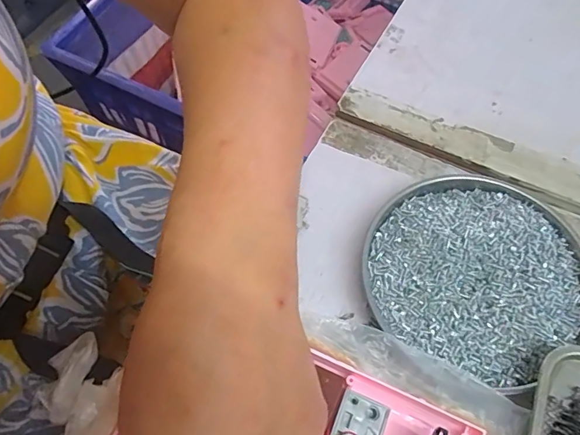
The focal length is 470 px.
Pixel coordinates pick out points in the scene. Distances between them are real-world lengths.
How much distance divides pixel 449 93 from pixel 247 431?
307 mm

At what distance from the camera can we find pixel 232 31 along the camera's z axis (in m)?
0.233

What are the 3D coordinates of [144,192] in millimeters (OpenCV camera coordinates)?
(-126, -22, 407)

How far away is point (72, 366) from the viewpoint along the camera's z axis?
0.242 m

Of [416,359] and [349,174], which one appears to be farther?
[349,174]

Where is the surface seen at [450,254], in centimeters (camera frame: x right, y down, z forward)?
(9.9, 2.3, 28.7)

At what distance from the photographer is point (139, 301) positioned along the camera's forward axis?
0.388 meters

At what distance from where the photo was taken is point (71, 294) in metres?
0.351

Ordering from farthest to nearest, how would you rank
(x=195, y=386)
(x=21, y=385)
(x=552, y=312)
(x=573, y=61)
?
(x=573, y=61) → (x=21, y=385) → (x=552, y=312) → (x=195, y=386)

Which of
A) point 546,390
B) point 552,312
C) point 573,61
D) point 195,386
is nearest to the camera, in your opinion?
point 195,386

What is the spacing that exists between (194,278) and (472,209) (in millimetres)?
209

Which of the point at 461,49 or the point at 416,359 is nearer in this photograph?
the point at 416,359

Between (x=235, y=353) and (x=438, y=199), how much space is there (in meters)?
0.203

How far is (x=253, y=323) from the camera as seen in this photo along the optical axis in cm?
16.4

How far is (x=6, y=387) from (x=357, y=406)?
257 mm

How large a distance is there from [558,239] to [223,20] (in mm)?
237

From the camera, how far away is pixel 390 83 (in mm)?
374

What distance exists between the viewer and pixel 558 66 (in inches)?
15.13

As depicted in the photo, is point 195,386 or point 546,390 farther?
point 546,390

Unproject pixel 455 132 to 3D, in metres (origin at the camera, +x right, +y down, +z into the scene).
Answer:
(0.124, -0.064, 0.348)

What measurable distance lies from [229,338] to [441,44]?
34.2cm

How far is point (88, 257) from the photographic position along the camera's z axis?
0.365 meters

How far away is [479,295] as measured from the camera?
28.0cm
